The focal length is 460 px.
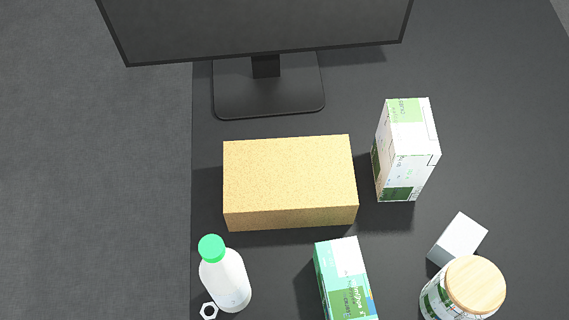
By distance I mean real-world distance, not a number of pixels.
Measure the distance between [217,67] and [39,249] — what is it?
121.0 cm

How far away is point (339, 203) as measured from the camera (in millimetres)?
723

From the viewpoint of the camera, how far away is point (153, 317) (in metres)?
1.60

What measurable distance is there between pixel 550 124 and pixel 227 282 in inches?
27.16

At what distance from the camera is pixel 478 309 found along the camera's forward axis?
1.925 ft

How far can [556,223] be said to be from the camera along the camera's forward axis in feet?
2.59

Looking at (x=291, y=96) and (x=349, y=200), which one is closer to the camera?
(x=349, y=200)

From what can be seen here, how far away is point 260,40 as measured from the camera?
2.728 feet

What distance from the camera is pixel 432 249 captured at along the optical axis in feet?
2.39

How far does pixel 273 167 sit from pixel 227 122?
0.19m

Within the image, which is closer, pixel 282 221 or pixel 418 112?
pixel 418 112

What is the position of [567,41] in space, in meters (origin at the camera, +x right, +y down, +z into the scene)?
(0.603, -0.252, 0.990)

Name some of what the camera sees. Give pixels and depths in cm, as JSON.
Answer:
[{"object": "box", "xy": [404, 149], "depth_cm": 67.6}, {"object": "bottle", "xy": [223, 274], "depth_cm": 58.2}, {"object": "nut", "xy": [207, 306], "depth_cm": 71.9}, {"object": "monitor", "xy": [256, 38], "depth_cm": 82.5}]

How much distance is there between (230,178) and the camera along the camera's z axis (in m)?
0.75

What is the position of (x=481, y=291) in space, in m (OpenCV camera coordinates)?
(0.253, 0.169, 0.598)

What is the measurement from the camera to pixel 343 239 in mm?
705

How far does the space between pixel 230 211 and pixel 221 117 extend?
0.24 meters
